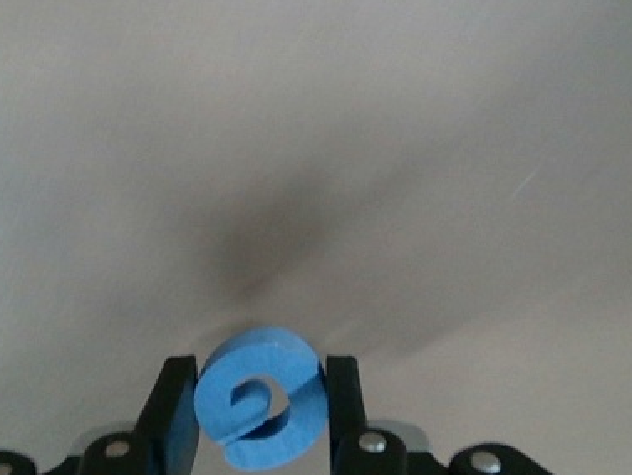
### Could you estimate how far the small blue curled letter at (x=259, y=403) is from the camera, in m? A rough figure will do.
0.15

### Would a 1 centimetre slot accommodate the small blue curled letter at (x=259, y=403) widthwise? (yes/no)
No

